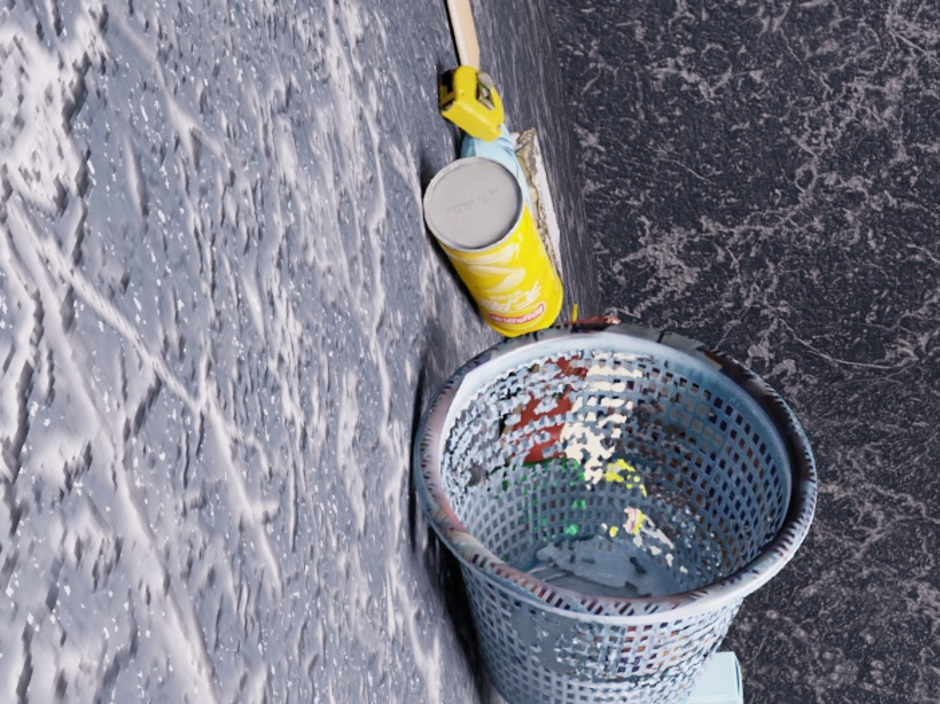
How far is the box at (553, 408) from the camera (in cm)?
109.2
